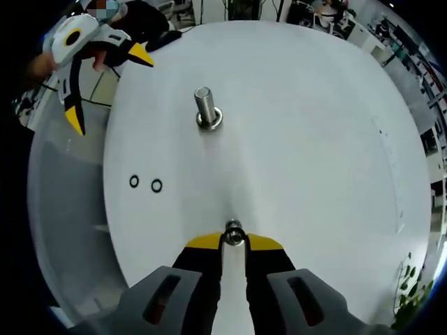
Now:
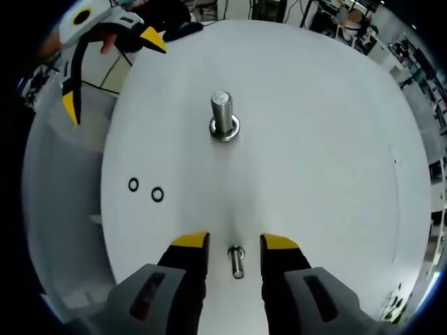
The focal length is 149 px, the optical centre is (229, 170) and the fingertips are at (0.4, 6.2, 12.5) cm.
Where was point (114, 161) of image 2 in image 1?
[115, 163]
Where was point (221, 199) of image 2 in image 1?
[213, 184]
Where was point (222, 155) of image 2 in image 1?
[210, 143]
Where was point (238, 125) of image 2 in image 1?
[221, 114]
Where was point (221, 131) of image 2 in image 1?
[207, 122]
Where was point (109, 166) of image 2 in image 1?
[110, 168]
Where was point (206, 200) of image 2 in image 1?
[200, 186]
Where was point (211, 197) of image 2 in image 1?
[205, 182]
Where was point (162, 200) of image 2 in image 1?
[161, 190]
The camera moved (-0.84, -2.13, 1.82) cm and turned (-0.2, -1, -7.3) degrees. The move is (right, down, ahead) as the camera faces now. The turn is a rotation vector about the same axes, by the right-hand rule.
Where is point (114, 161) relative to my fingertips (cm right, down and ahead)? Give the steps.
Same point in image 1: (115, 163)
Lens distortion: too large to triangulate
Depth ≈ 17.8 cm
Right of the camera ≈ -17.5 cm
Down from the camera ≈ -1.4 cm
From the fingertips = (right, down, depth) - fingertips = (-17.5, -1.4, 17.8) - (0.4, 6.2, 12.5) = (-17.9, -7.6, 5.3) cm
Would closing now pinch that exact spot? no
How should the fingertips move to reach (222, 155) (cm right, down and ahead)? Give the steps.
Same point in image 1: (210, 143)
Lens distortion: small
With the camera's turn undone = (210, 143) rotated by (0.2, 1, 7.3) degrees = (216, 140)
Shift in y = 140 - 155 = -15 px
Pixels from centre = 140 - 170 = -30 px
Depth = (focal length · move down - pixels from centre · move ahead) / shift = (149 · (-2.13) - (-30) · 1.82) / (-15) = (-317.37 - (-54.6)) / (-15) = -262.77 / (-15) = 17.5 cm
Right of the camera = (x - centre x) · depth / focal length = (222 - 229) · 17.5 / 149 = -0.8 cm
Down from the camera = (y - centre y) · depth / focal length = (155 - 170) · 17.5 / 149 = -1.8 cm
From the fingertips = (right, down, depth) - fingertips = (-0.8, -1.8, 17.5) - (0.4, 6.2, 12.5) = (-1.2, -8.0, 5.0) cm
Would closing now pinch that exact spot? no
